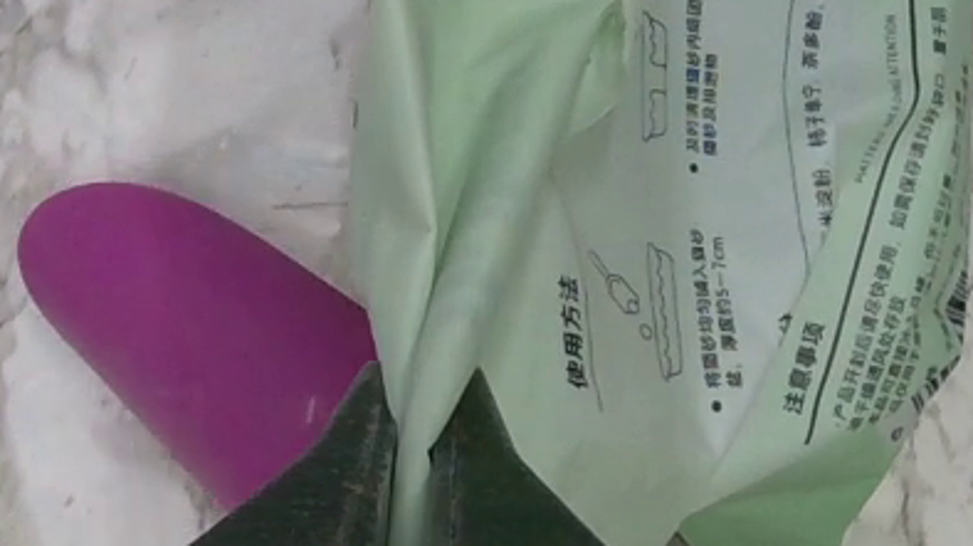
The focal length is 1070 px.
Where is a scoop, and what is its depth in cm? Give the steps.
Position in the image: (223, 339)
Edge pixels: (111, 388), (261, 238)
Apparent size = sqrt((261 - 111)^2 + (388 - 238)^2) = 212 px
Actual size ≈ 5.0 cm
Distance from the camera = focal length * actual size / apparent size = 1070 * 5.0 / 212 = 25.2 cm
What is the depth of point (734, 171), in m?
0.193
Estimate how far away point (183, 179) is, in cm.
29.7
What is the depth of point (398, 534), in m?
0.087
